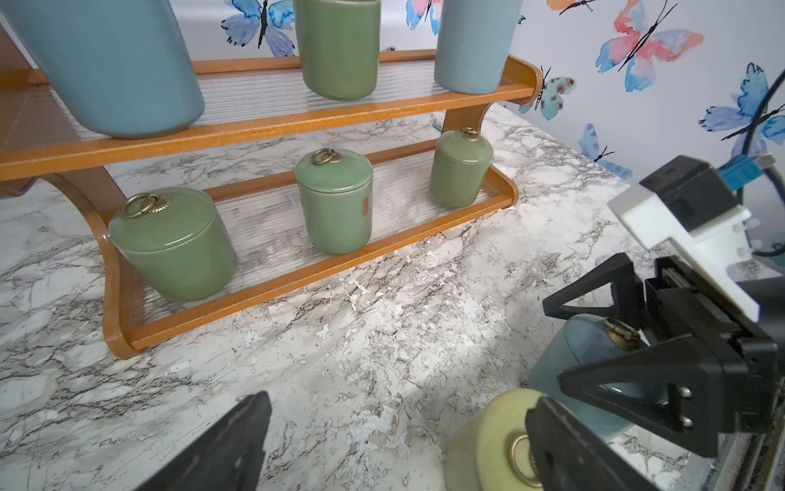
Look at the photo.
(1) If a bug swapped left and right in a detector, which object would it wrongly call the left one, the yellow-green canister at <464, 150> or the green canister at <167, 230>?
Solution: the yellow-green canister
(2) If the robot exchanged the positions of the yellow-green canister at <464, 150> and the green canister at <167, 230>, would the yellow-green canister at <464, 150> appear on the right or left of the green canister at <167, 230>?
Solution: left
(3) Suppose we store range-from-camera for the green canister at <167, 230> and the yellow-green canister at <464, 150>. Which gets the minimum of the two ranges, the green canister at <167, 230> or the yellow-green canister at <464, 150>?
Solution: the green canister
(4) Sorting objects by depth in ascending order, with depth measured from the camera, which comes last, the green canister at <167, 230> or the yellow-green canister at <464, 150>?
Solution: the yellow-green canister
